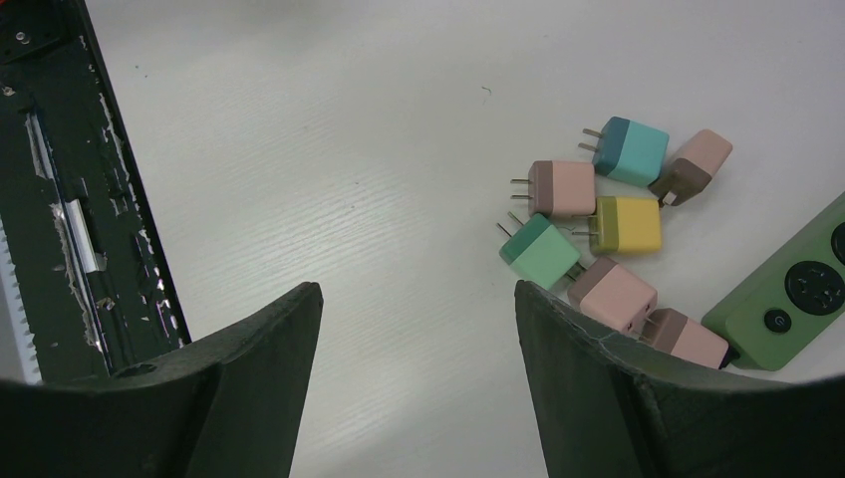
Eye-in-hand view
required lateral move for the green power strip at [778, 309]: right
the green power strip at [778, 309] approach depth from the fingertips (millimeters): 64
